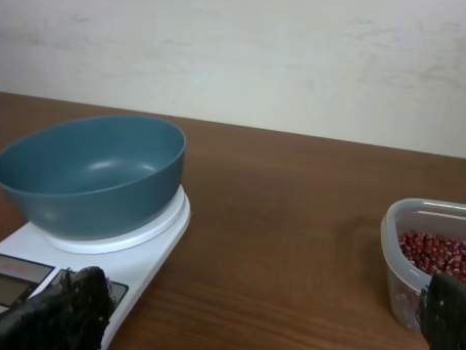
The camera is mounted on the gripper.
When the white scale @ (19, 267) is moved to the bowl @ (87, 175), is the motion up or down in the image? Up
To come in line with the stationary gripper, must the white scale @ (19, 267) move to the left? No
Which lateral direction decreases the gripper's distance from the bowl @ (87, 175)? Left
Is a 60 centimetres forward movement of the gripper going to undershoot the bowl @ (87, 175) with the fingertips? No
